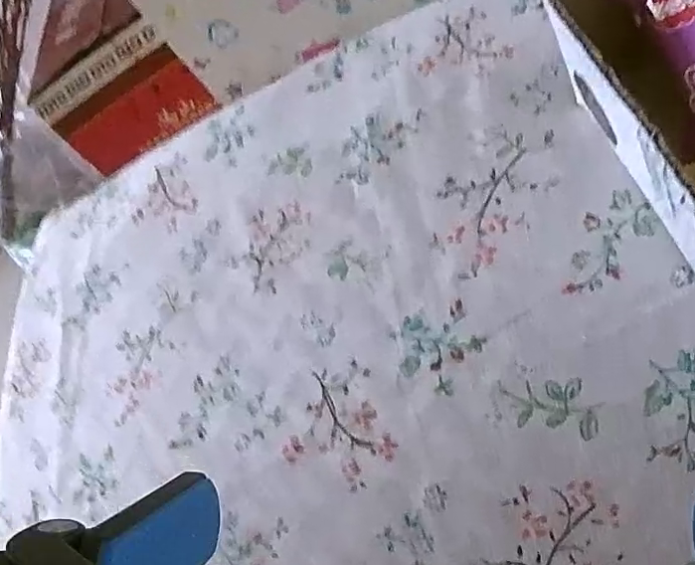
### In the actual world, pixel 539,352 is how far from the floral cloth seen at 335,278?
10.6 centimetres

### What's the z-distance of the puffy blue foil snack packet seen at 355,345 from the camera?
I can't answer that: there isn't a puffy blue foil snack packet in the photo.

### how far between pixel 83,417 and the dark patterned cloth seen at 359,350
This photo doesn't show any dark patterned cloth.

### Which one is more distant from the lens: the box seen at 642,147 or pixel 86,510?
pixel 86,510

